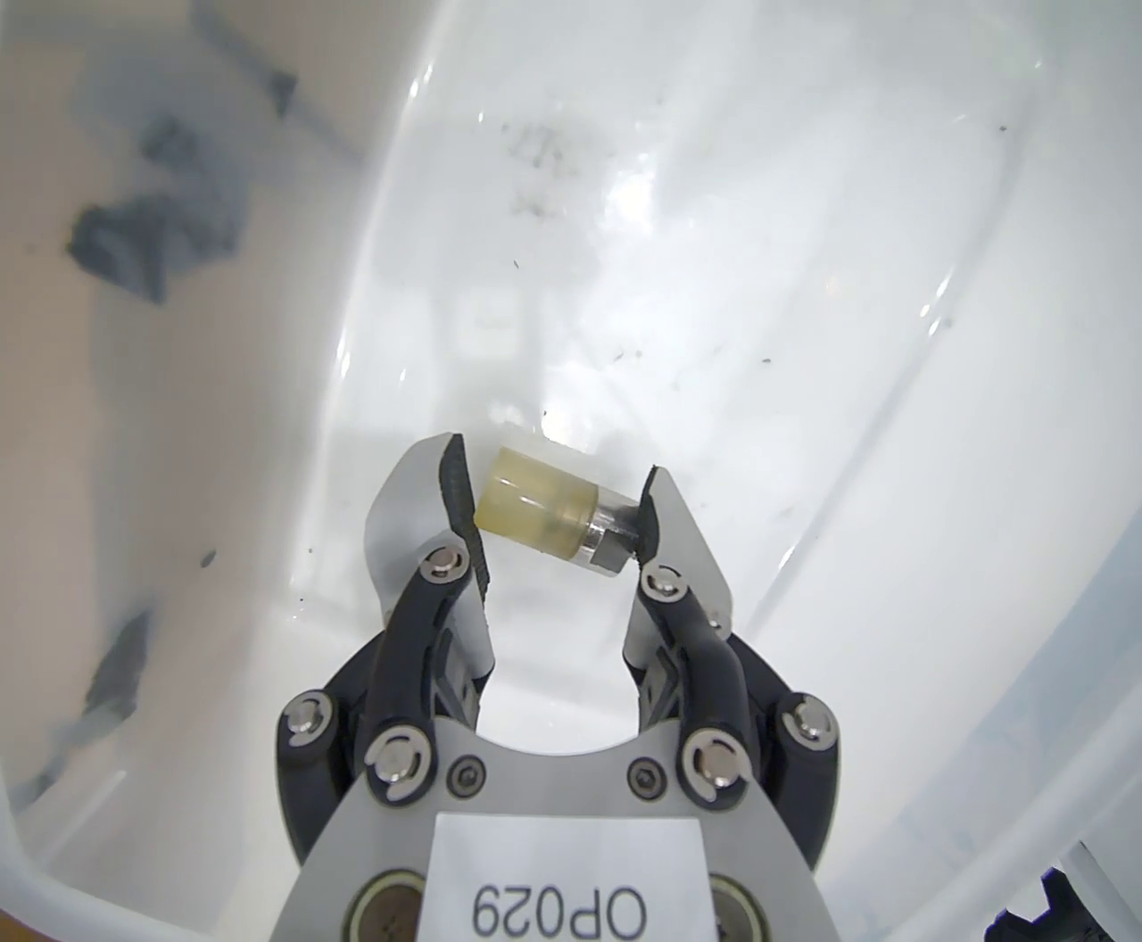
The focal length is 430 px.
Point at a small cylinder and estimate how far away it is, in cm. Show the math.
Position in the image: (535, 518)
Edges: (545, 553), (576, 476)
Size in the image = √((576 − 545)² + (553 − 476)²) = 83 px
Actual size ≈ 2.5 cm
Depth = focal length × actual size / size in the image = 430 × 2.5 / 83 = 13.0 cm
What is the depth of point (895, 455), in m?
0.147
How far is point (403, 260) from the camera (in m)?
0.120
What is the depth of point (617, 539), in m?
0.123
